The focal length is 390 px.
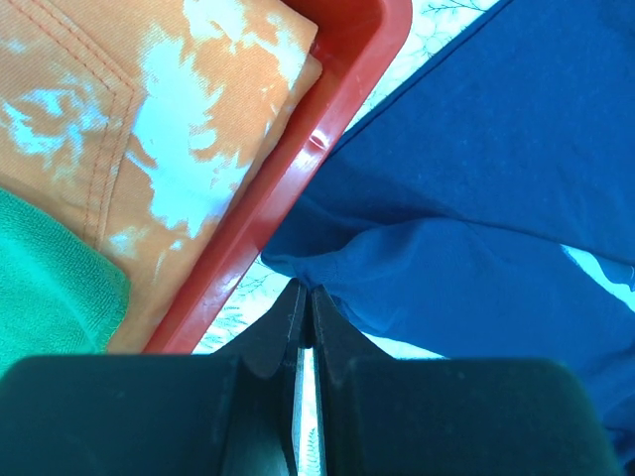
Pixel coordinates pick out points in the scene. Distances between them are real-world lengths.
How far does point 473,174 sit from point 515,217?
0.178 ft

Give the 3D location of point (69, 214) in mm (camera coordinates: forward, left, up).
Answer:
(170, 106, 12)

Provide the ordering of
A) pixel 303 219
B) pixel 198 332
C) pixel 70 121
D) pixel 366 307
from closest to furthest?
1. pixel 70 121
2. pixel 198 332
3. pixel 303 219
4. pixel 366 307

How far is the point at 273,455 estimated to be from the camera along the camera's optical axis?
0.233 ft

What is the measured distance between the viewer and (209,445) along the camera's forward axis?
0.04 m

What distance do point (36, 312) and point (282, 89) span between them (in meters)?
0.15

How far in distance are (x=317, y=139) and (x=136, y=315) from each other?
124mm

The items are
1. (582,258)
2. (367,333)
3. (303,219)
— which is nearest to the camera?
(367,333)

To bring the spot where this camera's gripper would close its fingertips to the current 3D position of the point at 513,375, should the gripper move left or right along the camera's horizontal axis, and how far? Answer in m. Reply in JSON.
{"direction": "right", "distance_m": 0.018}

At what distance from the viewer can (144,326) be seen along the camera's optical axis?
19.7 cm

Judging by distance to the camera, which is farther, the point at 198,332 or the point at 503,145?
the point at 503,145

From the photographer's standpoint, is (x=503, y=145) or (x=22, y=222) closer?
(x=22, y=222)

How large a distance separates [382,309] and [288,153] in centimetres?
15.8

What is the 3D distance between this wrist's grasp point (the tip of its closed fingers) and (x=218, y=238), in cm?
6.3

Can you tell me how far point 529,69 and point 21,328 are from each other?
34.1cm

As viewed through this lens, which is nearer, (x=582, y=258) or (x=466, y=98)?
(x=466, y=98)

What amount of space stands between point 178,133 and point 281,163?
1.80 inches

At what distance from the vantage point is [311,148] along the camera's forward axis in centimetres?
17.0

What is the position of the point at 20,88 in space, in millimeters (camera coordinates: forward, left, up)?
(139, 104, 55)

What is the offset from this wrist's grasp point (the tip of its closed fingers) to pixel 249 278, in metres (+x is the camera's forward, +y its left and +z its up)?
(0.114, 0.039, -0.007)

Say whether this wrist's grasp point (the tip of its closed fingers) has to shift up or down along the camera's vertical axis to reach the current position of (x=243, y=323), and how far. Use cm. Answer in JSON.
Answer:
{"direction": "down", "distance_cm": 4.0}

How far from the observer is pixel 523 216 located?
0.984ft

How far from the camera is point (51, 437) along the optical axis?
0.03m

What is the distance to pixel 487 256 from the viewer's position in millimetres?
301

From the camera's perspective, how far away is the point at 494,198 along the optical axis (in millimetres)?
290

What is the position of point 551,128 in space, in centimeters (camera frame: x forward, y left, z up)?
(28.4, -17.8, 8.4)

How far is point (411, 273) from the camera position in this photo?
0.29m
